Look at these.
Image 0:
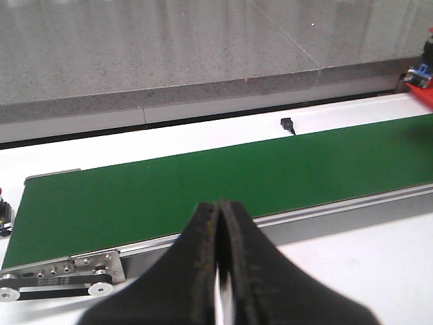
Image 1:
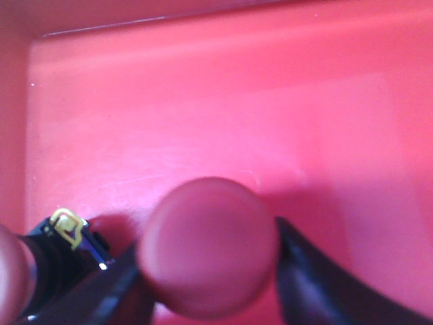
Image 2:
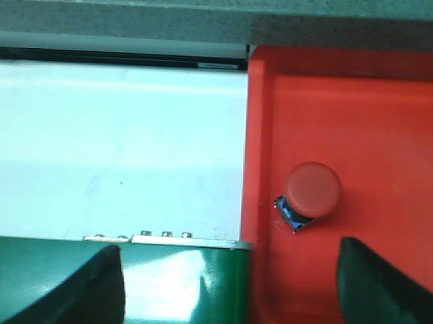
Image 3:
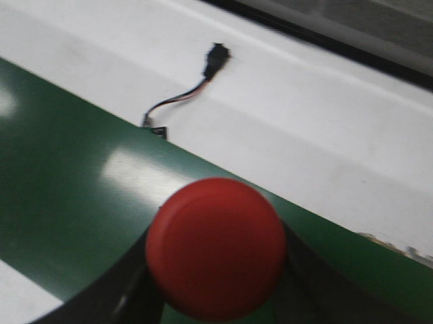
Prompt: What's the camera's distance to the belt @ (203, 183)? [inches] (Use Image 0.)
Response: 18.6

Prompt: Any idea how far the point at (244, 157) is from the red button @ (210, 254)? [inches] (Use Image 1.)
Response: 3.8

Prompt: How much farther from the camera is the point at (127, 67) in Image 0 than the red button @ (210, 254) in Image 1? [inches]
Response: 24.6

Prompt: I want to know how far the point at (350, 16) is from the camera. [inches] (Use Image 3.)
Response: 11.5

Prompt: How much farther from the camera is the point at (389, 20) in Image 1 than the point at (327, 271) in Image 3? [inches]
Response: 4.5

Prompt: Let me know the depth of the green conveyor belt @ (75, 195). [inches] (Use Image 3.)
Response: 11.0

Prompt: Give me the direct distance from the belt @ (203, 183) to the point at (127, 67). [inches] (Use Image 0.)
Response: 14.3

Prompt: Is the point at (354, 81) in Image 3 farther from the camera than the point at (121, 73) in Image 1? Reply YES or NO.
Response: YES

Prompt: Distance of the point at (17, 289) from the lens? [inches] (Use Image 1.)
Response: 3.5

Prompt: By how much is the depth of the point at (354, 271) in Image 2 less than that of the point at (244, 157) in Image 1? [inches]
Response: 3.0

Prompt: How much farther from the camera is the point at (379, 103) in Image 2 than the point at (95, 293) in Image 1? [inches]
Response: 11.3

